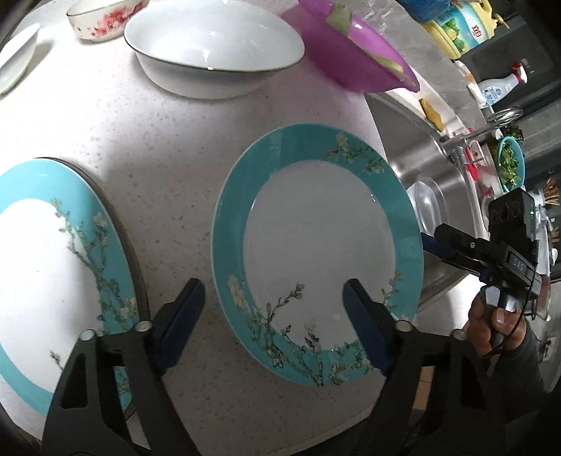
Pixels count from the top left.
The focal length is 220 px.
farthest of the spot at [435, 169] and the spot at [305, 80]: the spot at [435, 169]
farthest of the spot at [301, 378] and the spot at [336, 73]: the spot at [336, 73]
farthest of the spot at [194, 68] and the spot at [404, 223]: the spot at [404, 223]
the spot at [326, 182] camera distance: 0.175 meters
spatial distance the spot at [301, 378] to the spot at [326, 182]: 0.150 meters
